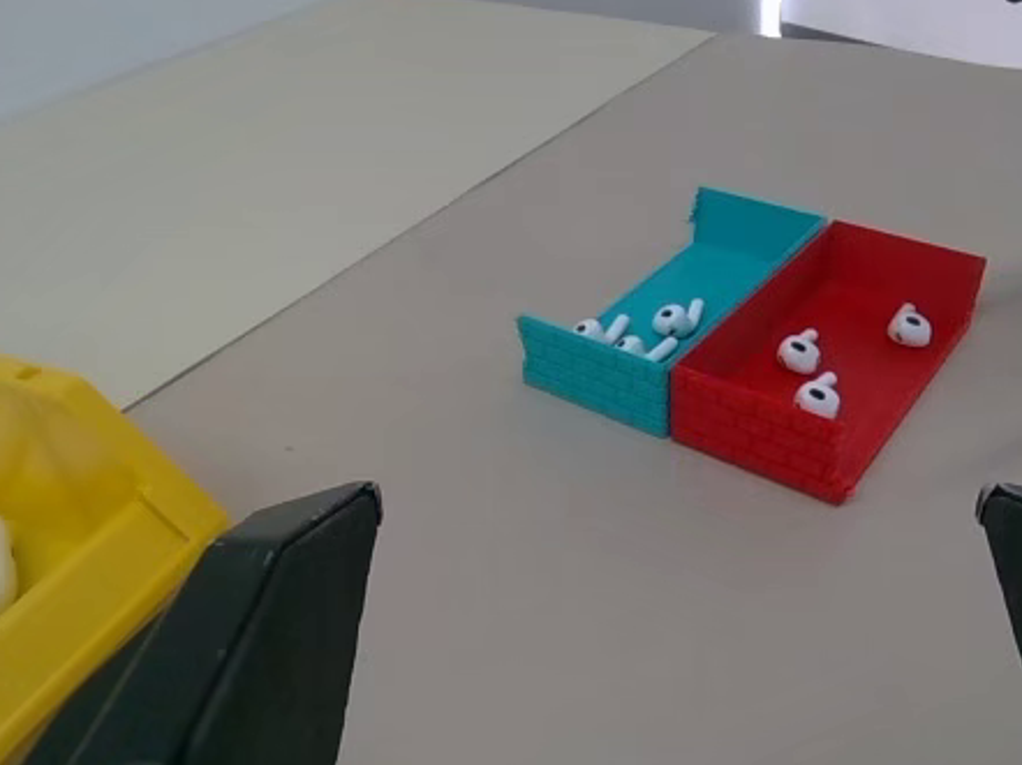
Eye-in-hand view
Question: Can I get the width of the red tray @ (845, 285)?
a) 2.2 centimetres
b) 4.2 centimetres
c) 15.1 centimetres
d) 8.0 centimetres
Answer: d)

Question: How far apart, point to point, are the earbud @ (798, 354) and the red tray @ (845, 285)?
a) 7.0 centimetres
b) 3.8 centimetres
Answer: a)

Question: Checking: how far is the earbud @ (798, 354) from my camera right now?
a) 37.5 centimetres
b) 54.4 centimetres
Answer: a)

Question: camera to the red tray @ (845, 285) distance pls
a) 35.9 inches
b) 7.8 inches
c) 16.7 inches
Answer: c)

